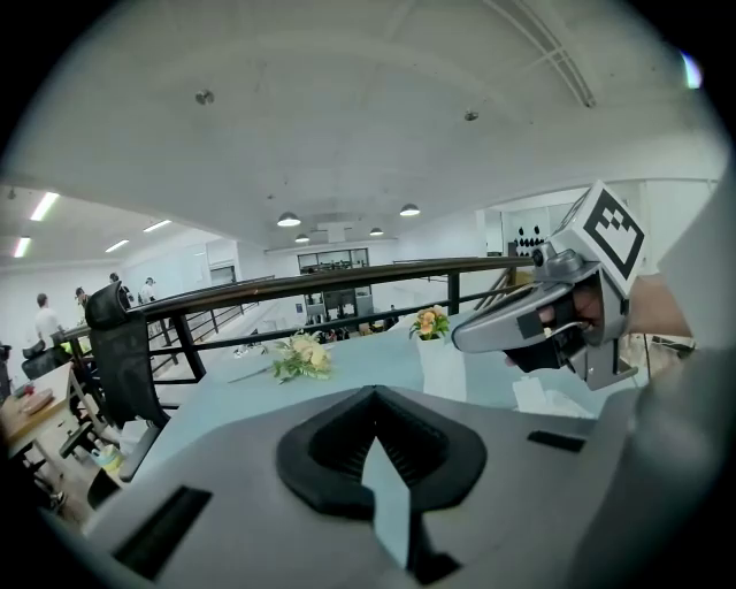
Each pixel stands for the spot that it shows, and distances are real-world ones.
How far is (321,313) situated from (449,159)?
6.64m

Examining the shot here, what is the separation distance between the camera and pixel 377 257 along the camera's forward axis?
6603 millimetres

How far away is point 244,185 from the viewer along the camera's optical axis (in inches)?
112.69

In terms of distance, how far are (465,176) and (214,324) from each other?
5981mm

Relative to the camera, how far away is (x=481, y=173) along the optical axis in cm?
273.3

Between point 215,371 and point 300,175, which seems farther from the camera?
point 300,175

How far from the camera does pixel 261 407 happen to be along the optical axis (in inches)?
12.45

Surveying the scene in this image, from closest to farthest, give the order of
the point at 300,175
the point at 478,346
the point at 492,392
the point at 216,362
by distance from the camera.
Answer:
the point at 478,346
the point at 492,392
the point at 216,362
the point at 300,175

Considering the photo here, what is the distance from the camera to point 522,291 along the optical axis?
5.39 inches

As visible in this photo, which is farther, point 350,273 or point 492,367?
point 350,273

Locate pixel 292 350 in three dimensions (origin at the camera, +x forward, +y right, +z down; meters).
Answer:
(0.457, -0.224, 0.148)

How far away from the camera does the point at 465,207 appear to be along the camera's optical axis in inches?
143.74

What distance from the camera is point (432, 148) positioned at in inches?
111.49

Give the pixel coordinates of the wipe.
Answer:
(538,397)

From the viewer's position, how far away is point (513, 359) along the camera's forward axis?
129mm

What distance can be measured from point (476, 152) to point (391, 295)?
17.829 feet

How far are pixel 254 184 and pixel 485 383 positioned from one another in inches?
186.39

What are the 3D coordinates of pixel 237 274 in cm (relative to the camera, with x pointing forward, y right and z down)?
(410.7, -372.4, -65.8)
